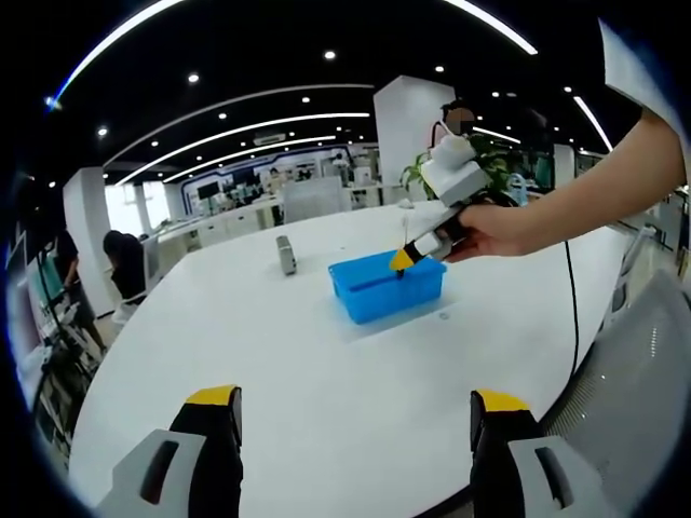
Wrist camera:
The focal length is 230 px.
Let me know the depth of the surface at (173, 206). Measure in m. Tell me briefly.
Depth: 4.22m.
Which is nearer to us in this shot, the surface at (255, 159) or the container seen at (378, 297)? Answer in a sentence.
The nearer one is the container seen at (378, 297).
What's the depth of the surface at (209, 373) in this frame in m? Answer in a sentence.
It's 0.25m away.
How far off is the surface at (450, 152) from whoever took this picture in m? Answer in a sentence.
The surface at (450, 152) sits about 0.21m away.
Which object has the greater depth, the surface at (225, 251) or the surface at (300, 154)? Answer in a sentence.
The surface at (300, 154), it's more distant.
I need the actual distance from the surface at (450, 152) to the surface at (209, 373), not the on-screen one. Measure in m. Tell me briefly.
Roughly 0.42m.
